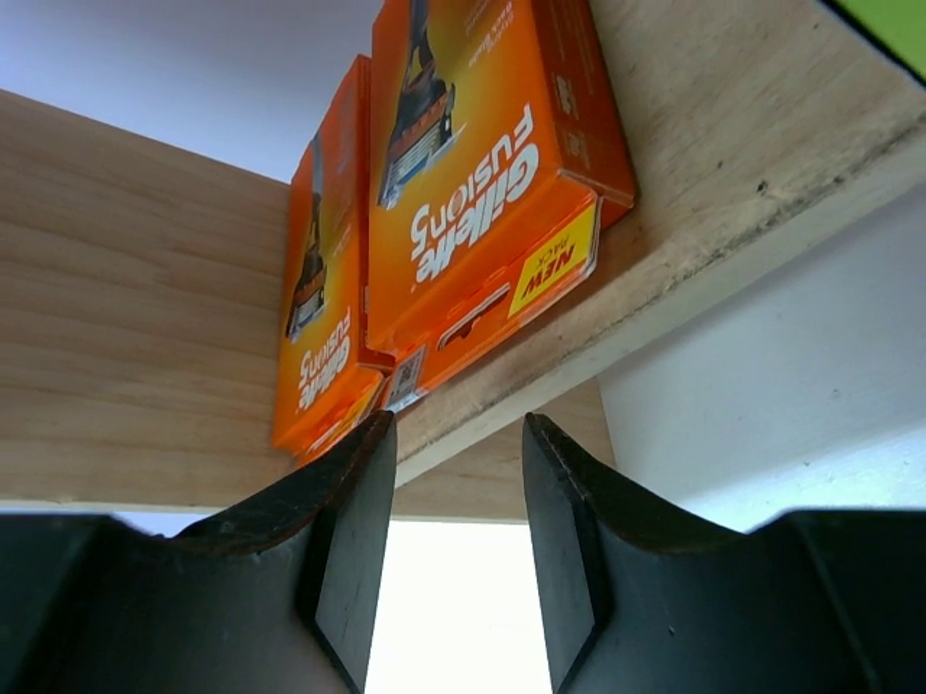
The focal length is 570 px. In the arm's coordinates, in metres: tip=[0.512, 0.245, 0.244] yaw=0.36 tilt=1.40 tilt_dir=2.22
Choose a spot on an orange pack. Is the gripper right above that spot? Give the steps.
Orange pack: at (499, 165)
Spot straight below the gripper: (884, 480)
Gap right in the picture ~ 0.028 m (as if seen from straight overhead; perspective puts the point's pixel left of the landing spot)
Gap up in the picture ~ 0.060 m
Picture right, in the arm's axes = (cos(yaw), sin(yaw)) = (cos(0.36), sin(0.36)) = (0.936, 0.352)
Picture up, in the arm's axes = (-sin(yaw), cos(yaw)) = (-0.352, 0.936)
Move = gap right * picture right + gap up * picture up = 0.028 * (0.936, 0.352) + 0.060 * (-0.352, 0.936) = (0.005, 0.066) m
New position = tip + move = (0.512, 0.245) + (0.005, 0.066) = (0.517, 0.311) m
Distance to move = sqrt(0.005**2 + 0.066**2) = 0.066 m
Lined up (within 0.02 m)? 0.066 >= 0.02, so no
